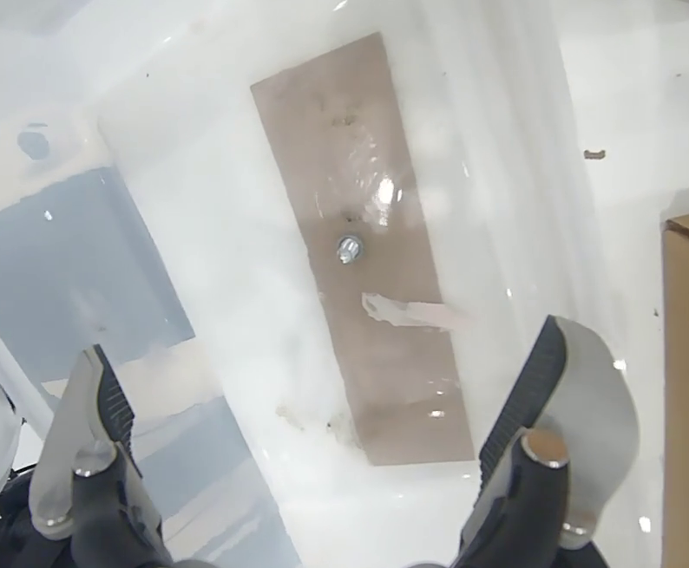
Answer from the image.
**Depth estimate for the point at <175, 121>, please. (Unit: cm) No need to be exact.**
20 centimetres

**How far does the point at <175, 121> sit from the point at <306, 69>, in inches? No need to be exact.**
3 inches

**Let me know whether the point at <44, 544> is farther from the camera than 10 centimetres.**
no

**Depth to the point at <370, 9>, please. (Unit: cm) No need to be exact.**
17 centimetres

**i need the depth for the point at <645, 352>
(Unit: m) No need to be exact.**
0.20 metres

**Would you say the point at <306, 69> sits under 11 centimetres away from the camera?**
no

